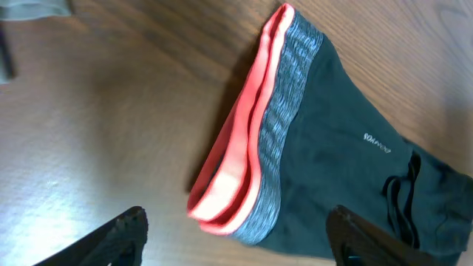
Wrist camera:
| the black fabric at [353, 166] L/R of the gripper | Right |
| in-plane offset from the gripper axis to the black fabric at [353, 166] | Right 5.2 in, then down 3.3 in |
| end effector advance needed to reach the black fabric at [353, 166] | 6.3 in |
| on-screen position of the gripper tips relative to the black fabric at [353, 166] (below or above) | Below |
